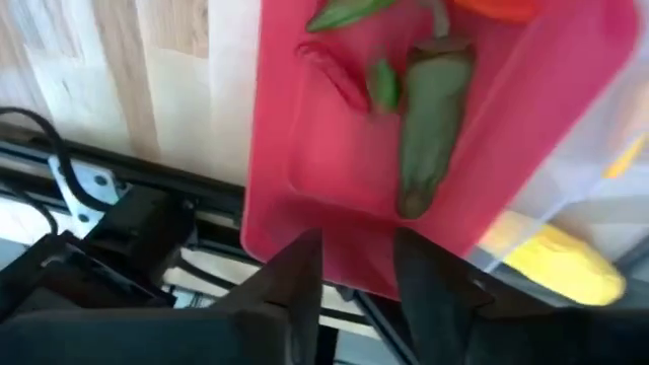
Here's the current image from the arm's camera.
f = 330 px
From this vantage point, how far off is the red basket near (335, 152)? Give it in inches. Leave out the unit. 9.0
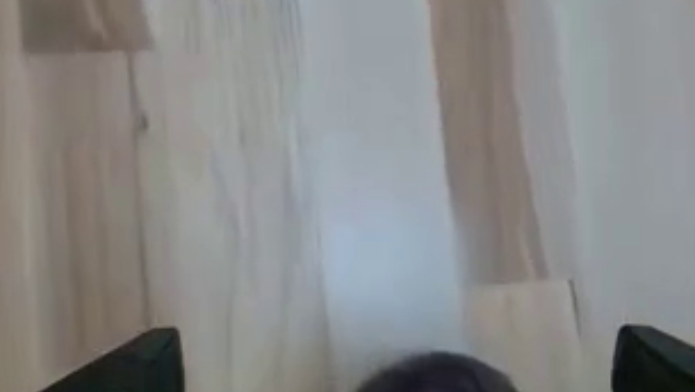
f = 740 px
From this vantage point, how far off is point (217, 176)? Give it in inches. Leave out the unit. 9.2
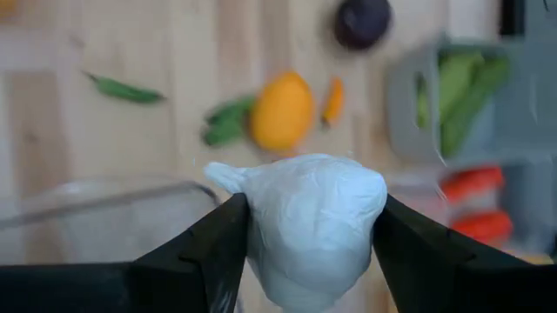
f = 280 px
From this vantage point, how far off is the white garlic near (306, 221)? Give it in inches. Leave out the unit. 2.9
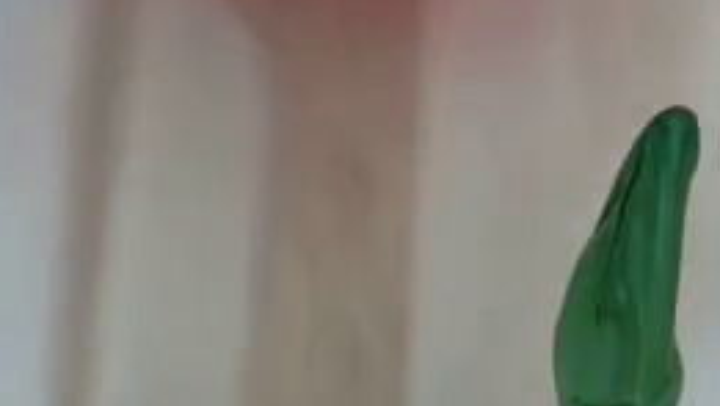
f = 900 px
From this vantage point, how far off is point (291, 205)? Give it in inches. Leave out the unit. 10.4
